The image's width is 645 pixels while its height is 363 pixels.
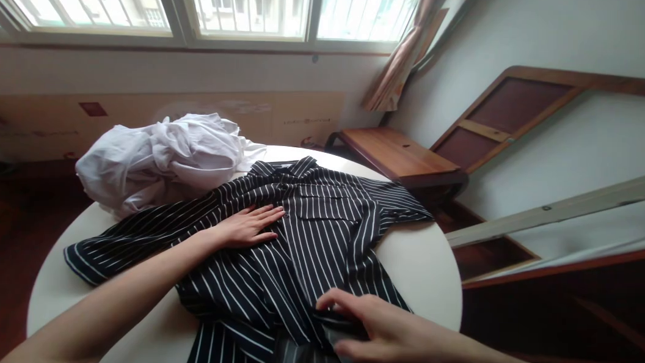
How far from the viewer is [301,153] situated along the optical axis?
26.48 inches

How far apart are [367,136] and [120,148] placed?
133.8 centimetres

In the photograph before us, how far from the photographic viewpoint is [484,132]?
1.23 meters

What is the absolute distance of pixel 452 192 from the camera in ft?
4.44

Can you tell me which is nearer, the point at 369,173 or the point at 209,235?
the point at 209,235

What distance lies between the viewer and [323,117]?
159.0 cm

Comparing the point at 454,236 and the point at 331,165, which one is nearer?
the point at 331,165

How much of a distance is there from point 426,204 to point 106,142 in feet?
5.38

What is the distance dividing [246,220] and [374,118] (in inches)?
68.80

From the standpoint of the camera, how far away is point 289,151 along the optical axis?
67.0cm

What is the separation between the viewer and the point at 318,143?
68.39 inches

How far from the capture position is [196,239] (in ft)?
0.89

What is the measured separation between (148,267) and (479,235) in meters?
1.28

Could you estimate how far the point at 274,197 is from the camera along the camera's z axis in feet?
1.46

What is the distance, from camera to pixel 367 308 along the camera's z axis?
0.21 m

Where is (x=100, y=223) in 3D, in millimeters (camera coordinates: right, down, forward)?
(-472, 117, 318)

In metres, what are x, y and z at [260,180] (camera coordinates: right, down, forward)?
(-0.161, -0.003, 0.482)

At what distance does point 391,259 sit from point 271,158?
0.47 m

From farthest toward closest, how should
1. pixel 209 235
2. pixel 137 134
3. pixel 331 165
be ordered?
1. pixel 331 165
2. pixel 137 134
3. pixel 209 235

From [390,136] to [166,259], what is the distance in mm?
1521

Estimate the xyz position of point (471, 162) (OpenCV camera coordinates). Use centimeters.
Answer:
(78.0, -12.6, 125.1)

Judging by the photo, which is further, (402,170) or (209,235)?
(402,170)

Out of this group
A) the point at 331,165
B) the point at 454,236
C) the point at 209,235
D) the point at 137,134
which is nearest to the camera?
the point at 209,235
